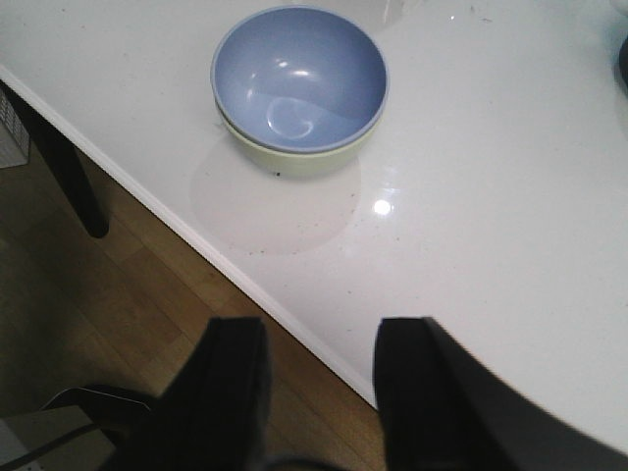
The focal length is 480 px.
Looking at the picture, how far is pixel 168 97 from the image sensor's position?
0.449 metres

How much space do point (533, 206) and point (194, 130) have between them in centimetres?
29.8

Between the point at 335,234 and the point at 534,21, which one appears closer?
the point at 335,234

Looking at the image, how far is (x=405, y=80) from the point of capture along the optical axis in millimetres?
476

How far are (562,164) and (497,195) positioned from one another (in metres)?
0.074

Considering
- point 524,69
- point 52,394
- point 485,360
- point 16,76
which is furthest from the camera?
point 52,394

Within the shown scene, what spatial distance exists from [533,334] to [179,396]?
0.326m

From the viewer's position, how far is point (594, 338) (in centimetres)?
35.0

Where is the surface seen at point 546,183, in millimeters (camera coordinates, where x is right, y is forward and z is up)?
(202, 418, 34)

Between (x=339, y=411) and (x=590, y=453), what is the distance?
3.265ft

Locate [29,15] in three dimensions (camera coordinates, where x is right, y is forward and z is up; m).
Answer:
(-0.287, 0.497, 0.213)

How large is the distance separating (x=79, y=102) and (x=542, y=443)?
0.465 meters

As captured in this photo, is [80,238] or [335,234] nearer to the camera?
[335,234]

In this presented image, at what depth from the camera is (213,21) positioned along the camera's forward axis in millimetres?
507

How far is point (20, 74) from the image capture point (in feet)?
1.494

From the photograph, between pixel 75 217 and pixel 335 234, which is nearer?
pixel 335 234

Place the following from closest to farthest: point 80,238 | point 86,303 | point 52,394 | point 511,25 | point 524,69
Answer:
point 524,69 → point 511,25 → point 52,394 → point 86,303 → point 80,238

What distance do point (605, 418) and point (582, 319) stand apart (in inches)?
2.69

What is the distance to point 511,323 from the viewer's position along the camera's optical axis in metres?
0.352

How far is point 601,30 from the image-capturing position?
1.743 feet

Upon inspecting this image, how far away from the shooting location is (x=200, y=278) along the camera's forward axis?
3.735ft

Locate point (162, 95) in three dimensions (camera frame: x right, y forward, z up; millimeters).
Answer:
(-137, 450, 119)

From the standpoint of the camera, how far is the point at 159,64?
470 mm
